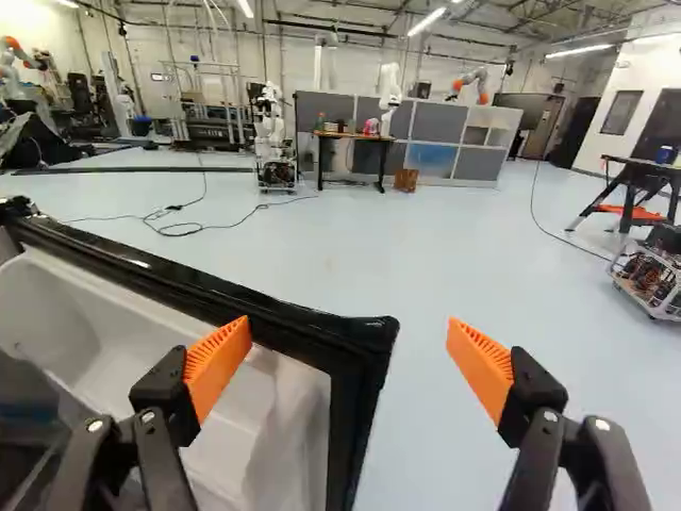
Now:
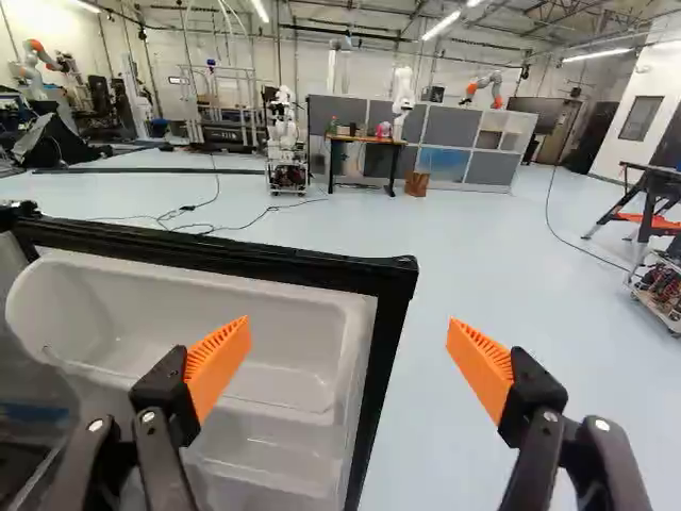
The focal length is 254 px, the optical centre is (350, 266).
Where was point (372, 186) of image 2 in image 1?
[362, 183]
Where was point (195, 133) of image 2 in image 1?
[179, 131]
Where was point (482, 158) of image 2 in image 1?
[469, 153]
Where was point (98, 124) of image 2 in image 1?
[78, 122]
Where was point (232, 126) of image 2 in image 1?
[218, 123]
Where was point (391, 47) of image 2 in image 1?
[377, 43]
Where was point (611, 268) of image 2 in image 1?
[594, 259]
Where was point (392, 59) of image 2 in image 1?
[378, 55]
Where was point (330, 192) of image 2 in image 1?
[319, 189]
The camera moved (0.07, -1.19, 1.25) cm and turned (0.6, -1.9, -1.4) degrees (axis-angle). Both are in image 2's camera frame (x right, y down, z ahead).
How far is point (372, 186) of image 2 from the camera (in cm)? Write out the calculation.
Same point in image 1: (362, 183)
Lens distortion: small
Corrected for the turn = (362, 183) rotated by (-0.6, 1.9, 1.4) degrees = (372, 186)
Shift in x = 372 − 372 = 0 px, too small to triangulate
Depth ≈ 397.1 cm
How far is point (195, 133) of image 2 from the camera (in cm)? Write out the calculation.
Same point in image 1: (179, 131)
Lens distortion: small
Corrected for the turn = (179, 131) rotated by (-0.6, 1.9, 1.4) degrees = (195, 133)
Shift in x = 195 − 195 = 0 px, too small to triangulate
Depth ≈ 506.8 cm
